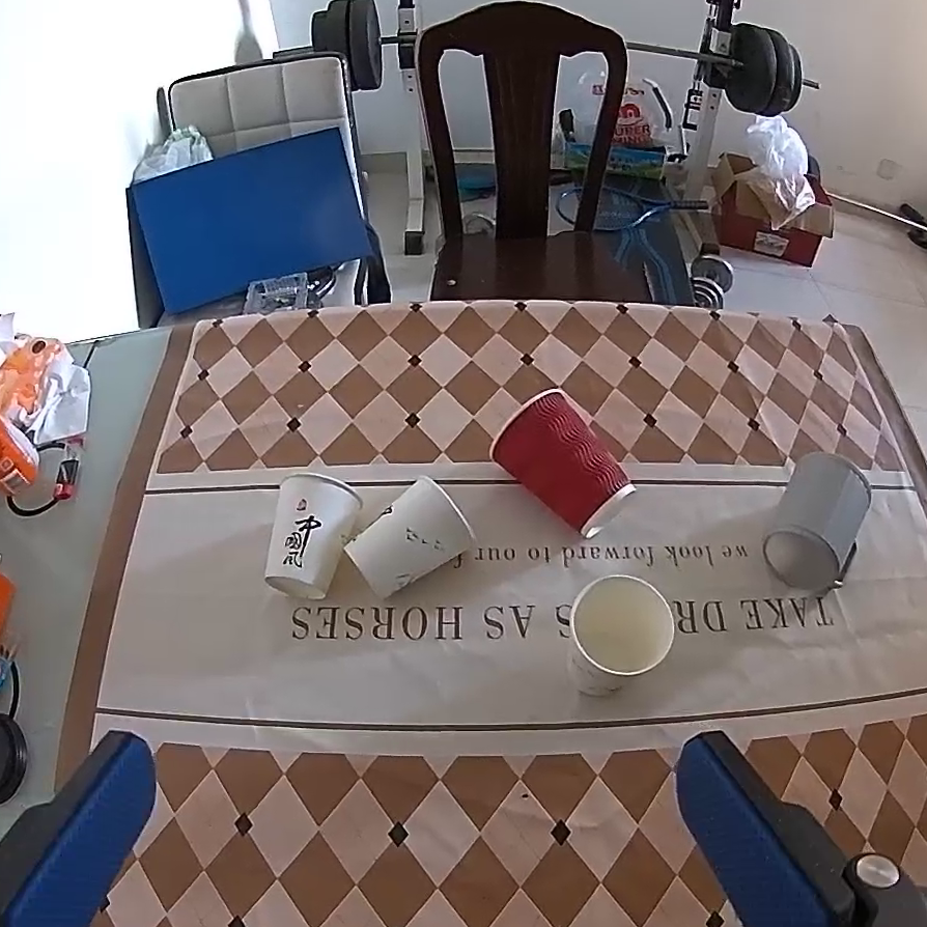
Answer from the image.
To correct an aim that landed on the red ribbed cup @ [562, 461] when the grey mug was the target, which way in the image should it move, left or right?
A: left B: right
B
If this image had been mistakenly mirrored left-to-right, on which side of the white paper cup @ [619, 636] would the grey mug appear, left or right?
A: right B: left
B
